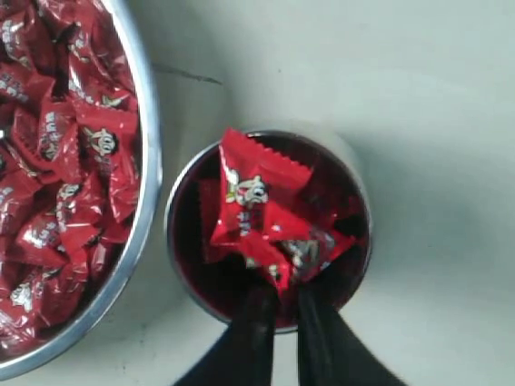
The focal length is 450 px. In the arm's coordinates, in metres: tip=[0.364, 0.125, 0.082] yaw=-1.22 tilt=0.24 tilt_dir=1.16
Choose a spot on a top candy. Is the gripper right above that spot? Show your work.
Top candy: pixel (253, 213)
Spot straight below the gripper: (319, 227)
Error right in the image ≈ -0.012 m
Error up in the image ≈ 0.025 m
Image right, in the arm's axes = (cos(yaw), sin(yaw)) = (cos(-1.22), sin(-1.22)) = (0.344, -0.939)
Image up, in the arm's axes = (-sin(yaw), cos(yaw)) = (0.939, 0.344)
Move = error right × image right + error up × image up = -0.012 × (0.344, -0.939) + 0.025 × (0.939, 0.344) = (0.019, 0.020) m
Target = tip + move = (0.364, 0.125) + (0.019, 0.020) = (0.383, 0.145) m
Distance to move = √(0.019² + 0.020²) = 0.028 m
Lined up (within 0.02 m)? 0.028 ≥ 0.02, so no
